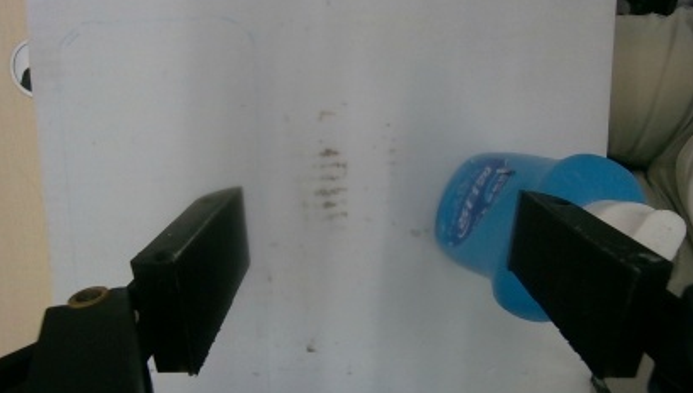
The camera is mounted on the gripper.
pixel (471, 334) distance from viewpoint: 33 cm
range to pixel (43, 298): 36 cm
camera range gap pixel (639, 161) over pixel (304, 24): 17 cm
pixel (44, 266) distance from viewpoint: 35 cm
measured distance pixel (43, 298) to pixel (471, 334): 41 cm
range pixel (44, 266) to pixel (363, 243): 31 cm
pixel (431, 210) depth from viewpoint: 32 cm
